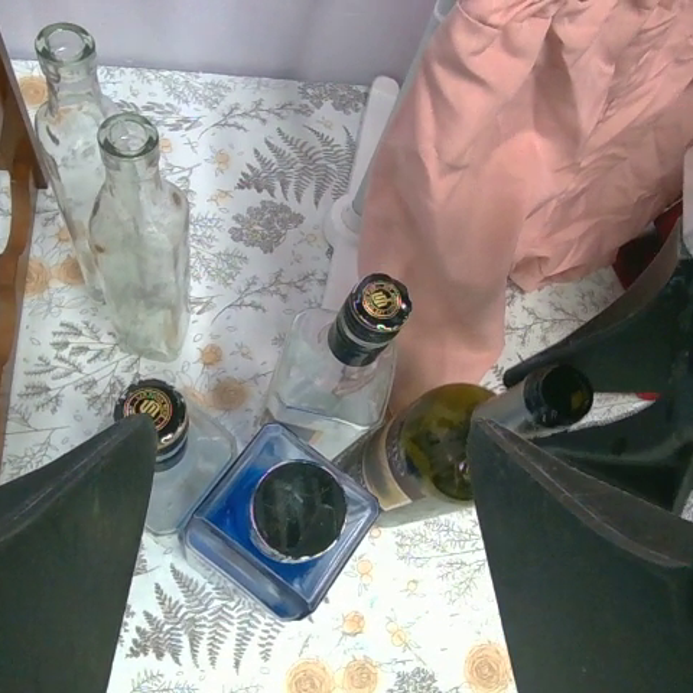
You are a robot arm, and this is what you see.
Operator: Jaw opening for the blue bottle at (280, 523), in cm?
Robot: 5.8 centimeters
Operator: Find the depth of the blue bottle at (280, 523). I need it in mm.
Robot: 207 millimeters
